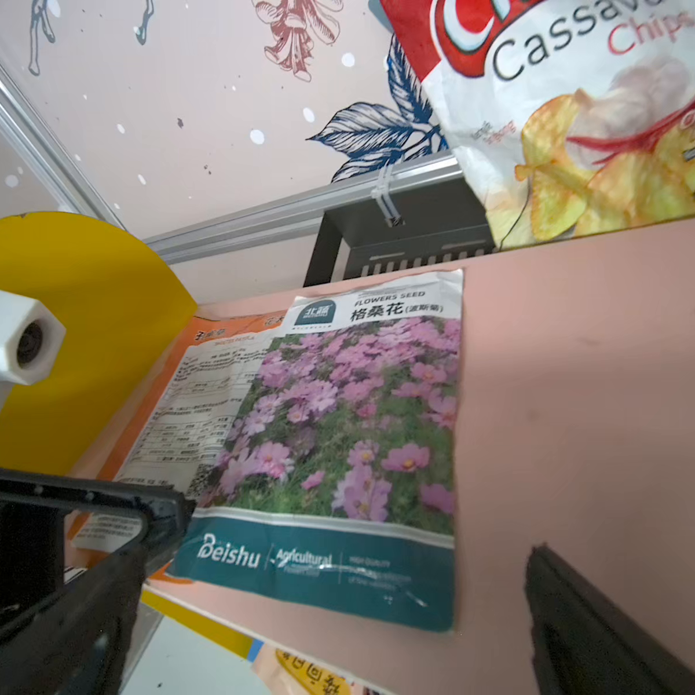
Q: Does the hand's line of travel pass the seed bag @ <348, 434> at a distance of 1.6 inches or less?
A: yes
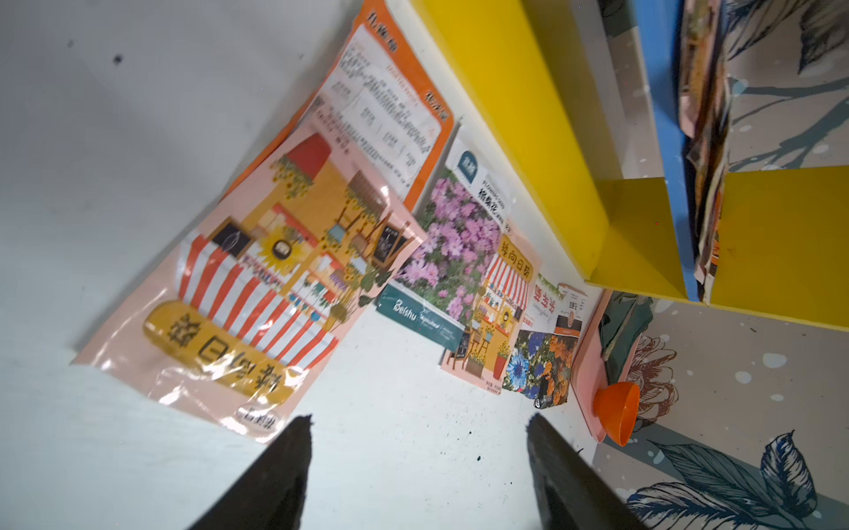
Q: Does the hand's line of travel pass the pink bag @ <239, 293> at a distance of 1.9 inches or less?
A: no
